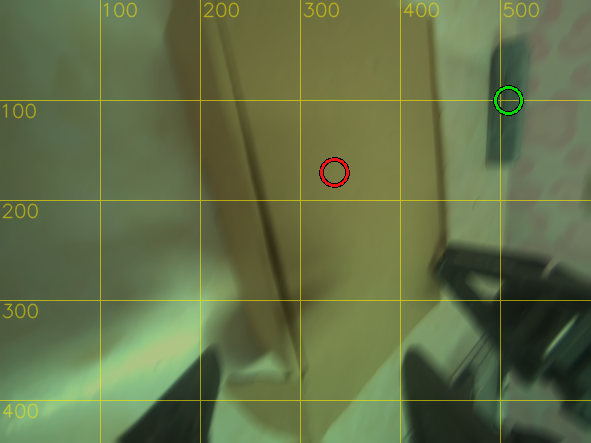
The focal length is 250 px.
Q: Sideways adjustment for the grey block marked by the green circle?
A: 28.7 cm right, roughly.
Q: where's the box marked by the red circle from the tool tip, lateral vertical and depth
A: 1.2 cm right, 5.4 cm up and 5.3 cm forward to get there.
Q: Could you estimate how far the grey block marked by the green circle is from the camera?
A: 35.3 cm from the camera.
